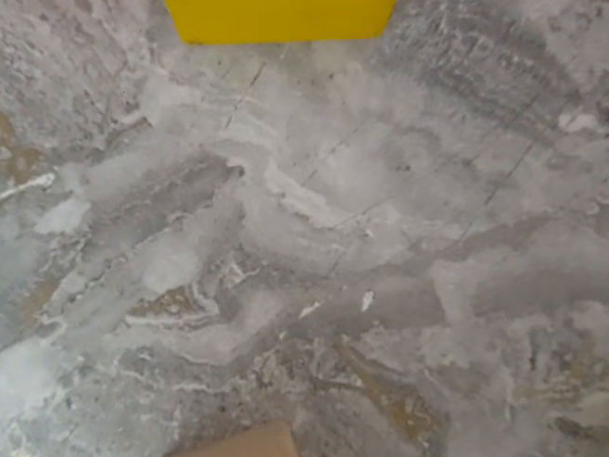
Question: Depth to point [80, 30], please.
Answer: 5.2 inches

Question: How far away from the viewer does point [299, 232] sit?
Answer: 5.1 inches

Question: Let me know the depth of point [114, 245].
Answer: 5.1 inches

Question: Range to point [202, 298]?
Answer: 5.1 inches

